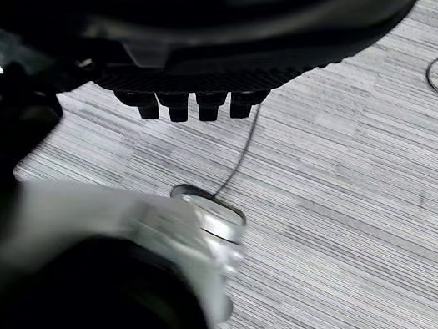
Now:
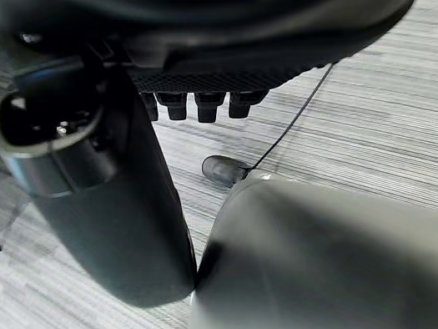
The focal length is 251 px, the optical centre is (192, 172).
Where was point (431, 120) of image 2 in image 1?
[312, 145]
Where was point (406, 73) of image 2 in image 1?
[299, 100]
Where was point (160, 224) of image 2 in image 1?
on the gripper
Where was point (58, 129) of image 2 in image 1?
moved
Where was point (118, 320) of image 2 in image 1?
hidden
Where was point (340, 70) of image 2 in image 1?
hidden
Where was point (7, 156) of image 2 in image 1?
moved
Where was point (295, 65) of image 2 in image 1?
on the gripper
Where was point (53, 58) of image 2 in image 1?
on the gripper
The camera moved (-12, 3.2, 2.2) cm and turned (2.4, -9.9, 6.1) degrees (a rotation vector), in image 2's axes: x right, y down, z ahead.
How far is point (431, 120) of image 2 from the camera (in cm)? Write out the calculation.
Same point in image 1: (312, 145)
Lens distortion: small
Without the rotation = (312, 145) rotated by (-2.4, 9.9, -6.1) degrees = (366, 137)
Disparity in x = 366 - 431 = -65 px
Pixels from centre = 366 - 192 = 174 px
Depth = (focal length * move right - pixels from centre * move ahead) / disparity = (251 * (-12) - 174 * 2.2) / (-65) = (-3012 - 382.8) / (-65) = -3394.8 / (-65) = 52.2 cm
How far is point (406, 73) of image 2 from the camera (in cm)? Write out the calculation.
Same point in image 1: (299, 100)
Lens distortion: small
Without the rotation = (299, 100) rotated by (-2.4, 9.9, -6.1) degrees = (344, 91)
Disparity in x = 344 - 406 = -62 px
Pixels from centre = 344 - 192 = 152 px
Depth = (focal length * move right - pixels from centre * move ahead) / disparity = (251 * (-12) - 152 * 2.2) / (-62) = (-3012 - 334.4) / (-62) = -3346.4 / (-62) = 54.0 cm
